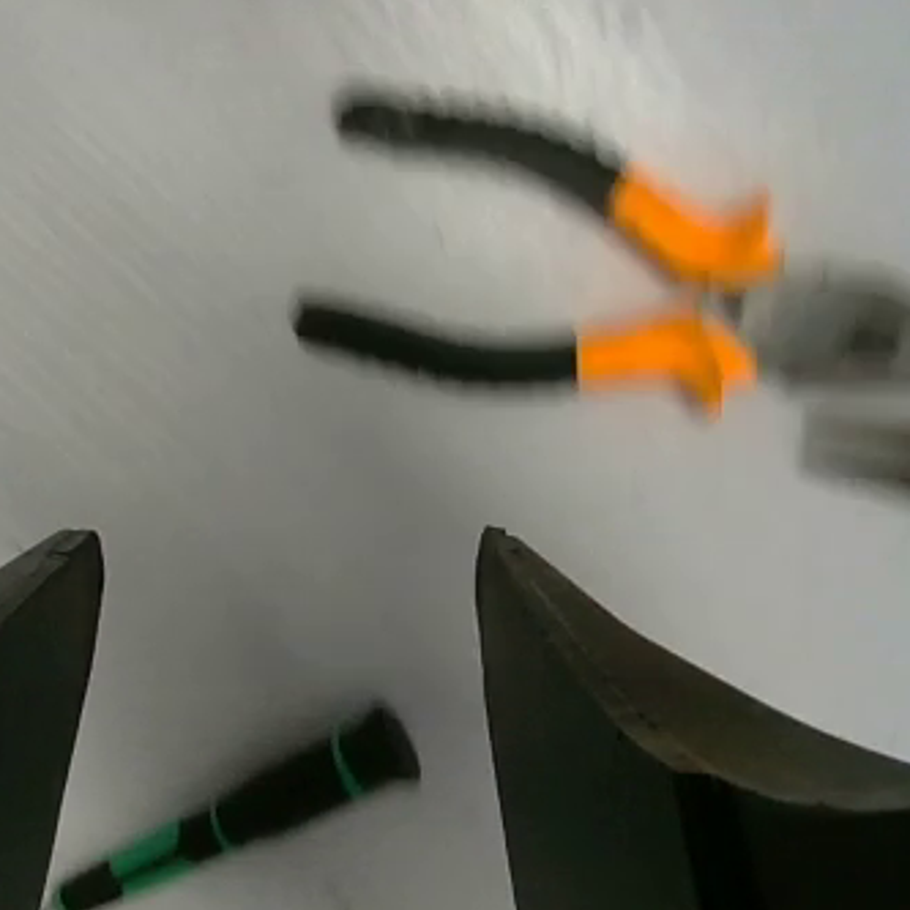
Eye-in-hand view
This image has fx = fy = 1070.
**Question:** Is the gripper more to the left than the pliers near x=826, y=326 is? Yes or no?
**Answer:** yes

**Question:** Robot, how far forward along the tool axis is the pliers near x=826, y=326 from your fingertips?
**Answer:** 7.3 centimeters

